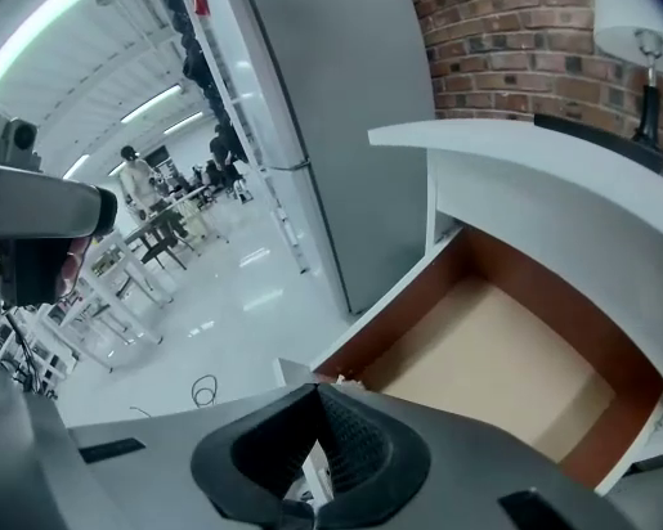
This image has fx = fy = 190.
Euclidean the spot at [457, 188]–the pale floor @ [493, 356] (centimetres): 21.3
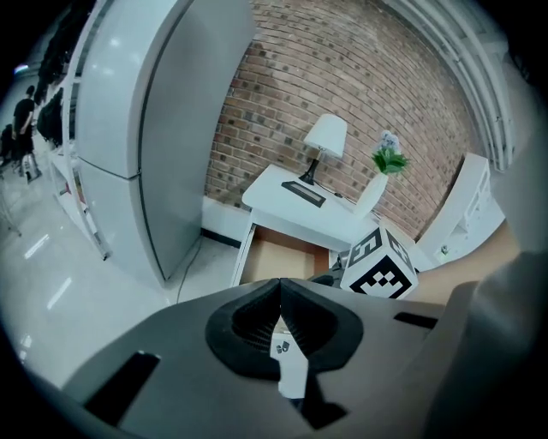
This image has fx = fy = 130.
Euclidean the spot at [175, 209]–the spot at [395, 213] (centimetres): 166.5
